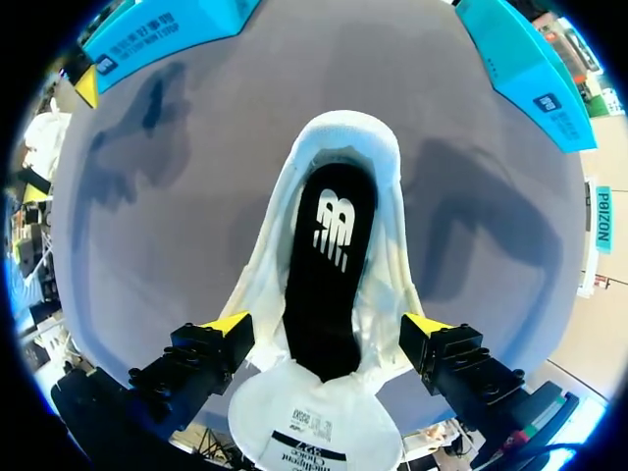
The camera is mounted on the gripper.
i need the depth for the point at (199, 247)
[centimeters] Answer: It's roughly 18.3 cm from the lens.
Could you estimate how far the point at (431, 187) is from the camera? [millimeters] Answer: About 198 mm.
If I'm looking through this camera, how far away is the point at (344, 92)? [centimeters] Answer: Close to 17.8 cm.
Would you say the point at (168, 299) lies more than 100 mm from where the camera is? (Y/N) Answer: Y.
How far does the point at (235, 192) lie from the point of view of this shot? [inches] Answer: It's roughly 7.1 in from the lens.
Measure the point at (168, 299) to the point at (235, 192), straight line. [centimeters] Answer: My estimate is 15.5 cm.
